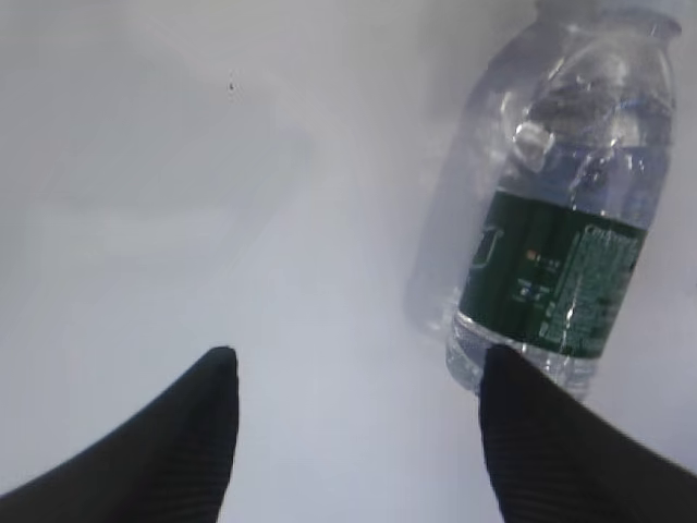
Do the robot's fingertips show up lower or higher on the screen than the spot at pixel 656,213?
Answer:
Lower
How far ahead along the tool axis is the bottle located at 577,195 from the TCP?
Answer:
8.6 cm
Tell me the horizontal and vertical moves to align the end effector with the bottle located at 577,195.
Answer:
Right by 7.9 cm, up by 2.0 cm
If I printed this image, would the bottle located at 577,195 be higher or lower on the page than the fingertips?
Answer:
Higher
